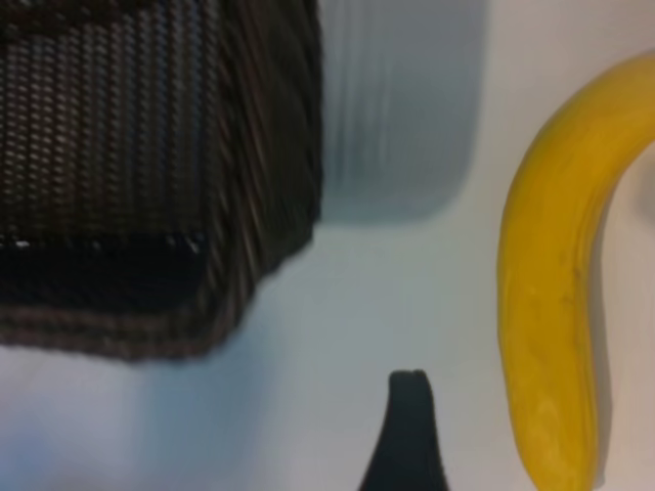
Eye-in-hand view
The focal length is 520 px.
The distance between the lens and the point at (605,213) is 24.2 cm.
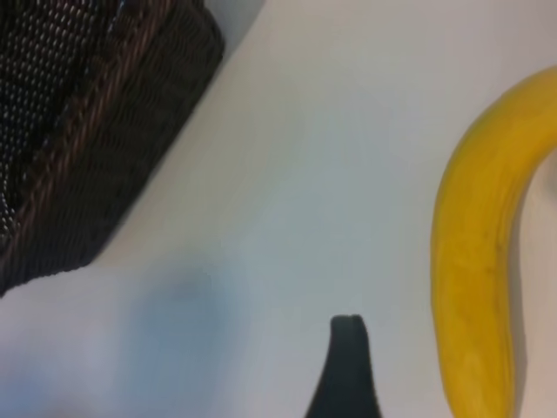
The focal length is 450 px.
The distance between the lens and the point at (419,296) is 25.3 cm.
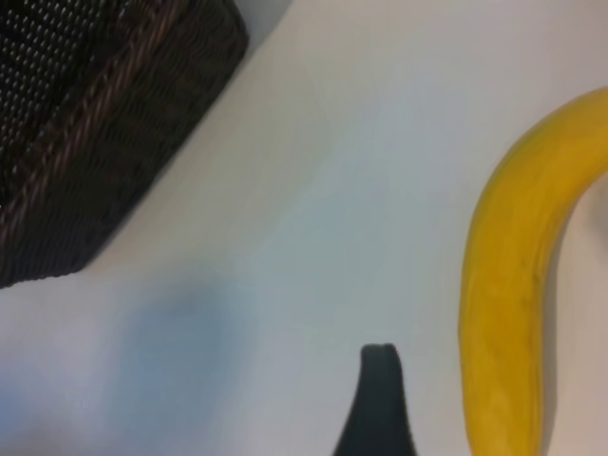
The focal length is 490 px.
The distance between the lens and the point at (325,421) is 22.0 cm.
